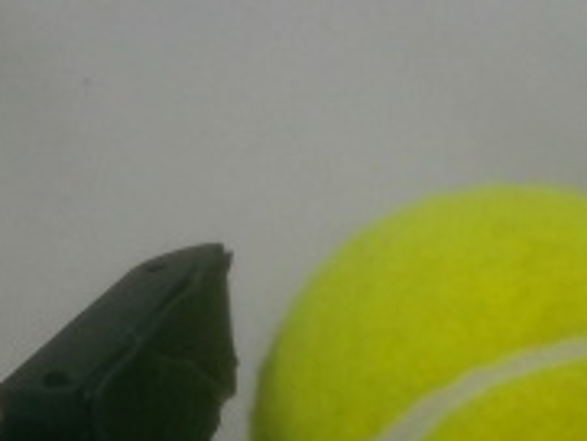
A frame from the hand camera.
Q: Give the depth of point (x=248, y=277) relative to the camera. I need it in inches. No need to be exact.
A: About 6 in from the camera.
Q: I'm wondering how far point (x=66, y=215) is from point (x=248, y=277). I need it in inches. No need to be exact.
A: Somewhere around 2 in.
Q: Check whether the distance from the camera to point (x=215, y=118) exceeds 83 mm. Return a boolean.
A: true
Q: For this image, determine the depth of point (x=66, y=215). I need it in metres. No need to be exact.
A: Somewhere near 0.17 m.
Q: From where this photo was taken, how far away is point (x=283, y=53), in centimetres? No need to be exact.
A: Maybe 18 cm.
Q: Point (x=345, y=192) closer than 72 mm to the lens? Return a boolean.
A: false
